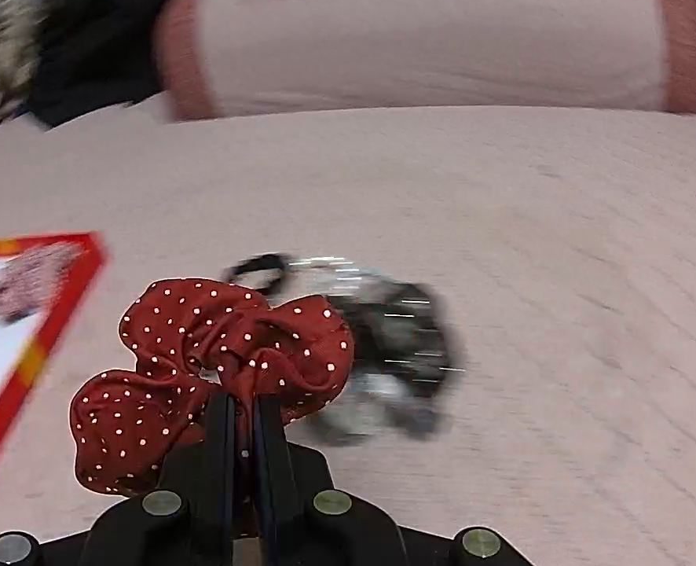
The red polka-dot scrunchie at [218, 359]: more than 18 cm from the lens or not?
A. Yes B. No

B.

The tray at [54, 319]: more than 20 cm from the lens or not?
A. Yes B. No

A.

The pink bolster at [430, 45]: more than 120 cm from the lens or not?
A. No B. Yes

A.

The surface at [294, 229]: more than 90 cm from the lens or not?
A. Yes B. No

B.

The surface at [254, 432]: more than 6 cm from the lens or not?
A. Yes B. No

A.

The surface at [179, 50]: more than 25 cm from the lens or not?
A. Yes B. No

A.

